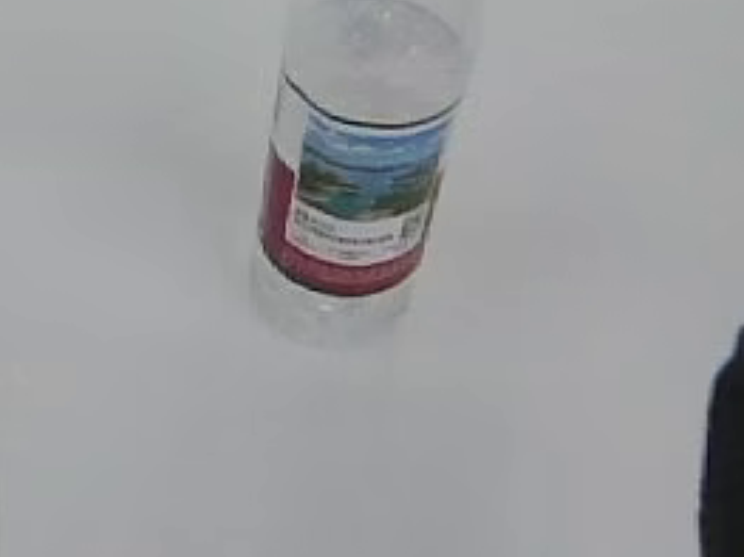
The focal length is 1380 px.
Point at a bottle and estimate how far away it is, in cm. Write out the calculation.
Position in the image: (383, 29)
Endpoints: (282, 40), (466, 86)
Size in the image = sqrt((466 - 282)**2 + (86 - 40)**2) = 190 px
Real size ~ 6.0 cm
Depth = focal length * real size / size in the image = 1380 * 6.0 / 190 = 43.6 cm
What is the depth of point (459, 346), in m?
0.526
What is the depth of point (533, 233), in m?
0.572
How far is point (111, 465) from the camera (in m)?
0.471
